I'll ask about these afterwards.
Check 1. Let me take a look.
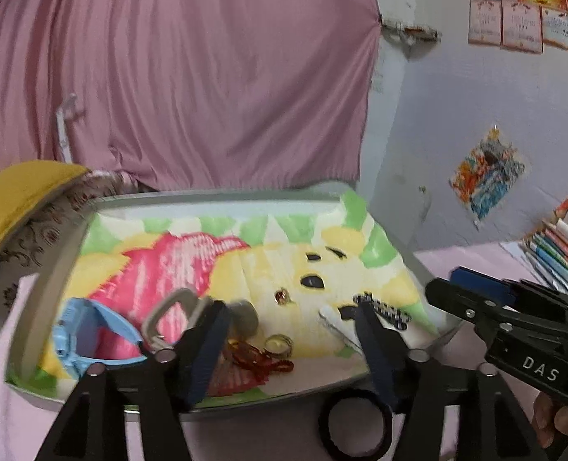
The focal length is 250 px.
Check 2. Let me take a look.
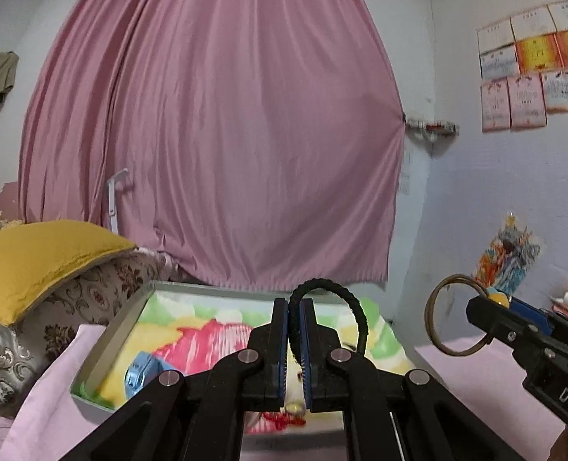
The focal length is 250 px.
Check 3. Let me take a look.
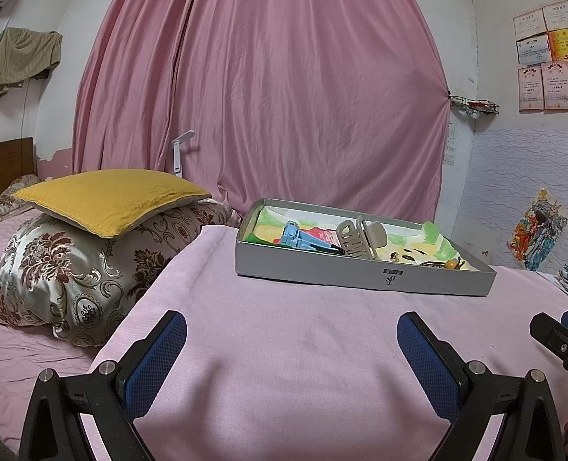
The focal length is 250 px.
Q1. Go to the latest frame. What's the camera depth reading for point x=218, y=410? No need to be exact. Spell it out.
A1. four inches

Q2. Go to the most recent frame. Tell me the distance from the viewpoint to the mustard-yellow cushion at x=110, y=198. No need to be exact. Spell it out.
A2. eighteen inches

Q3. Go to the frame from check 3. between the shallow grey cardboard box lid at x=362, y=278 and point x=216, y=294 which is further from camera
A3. the shallow grey cardboard box lid at x=362, y=278

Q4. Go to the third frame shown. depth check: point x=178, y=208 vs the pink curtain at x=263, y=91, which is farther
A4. the pink curtain at x=263, y=91

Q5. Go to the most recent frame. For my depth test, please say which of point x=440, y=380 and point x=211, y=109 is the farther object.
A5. point x=211, y=109

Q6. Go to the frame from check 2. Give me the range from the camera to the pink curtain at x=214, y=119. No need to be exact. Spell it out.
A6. forty-six inches

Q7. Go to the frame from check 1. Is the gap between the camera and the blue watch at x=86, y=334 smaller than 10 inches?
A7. yep

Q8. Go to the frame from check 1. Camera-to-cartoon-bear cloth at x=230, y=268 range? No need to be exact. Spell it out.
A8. nine inches

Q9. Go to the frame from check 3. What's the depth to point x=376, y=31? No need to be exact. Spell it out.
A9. forty-one inches

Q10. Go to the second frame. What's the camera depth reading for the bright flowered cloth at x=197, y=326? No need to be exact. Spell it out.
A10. twelve inches

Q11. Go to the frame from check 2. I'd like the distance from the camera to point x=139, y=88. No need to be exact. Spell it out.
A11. forty-two inches

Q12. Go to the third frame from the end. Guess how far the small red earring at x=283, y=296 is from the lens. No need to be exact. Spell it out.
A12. eight inches

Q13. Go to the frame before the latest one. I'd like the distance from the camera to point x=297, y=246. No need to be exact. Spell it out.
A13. fifty-two inches

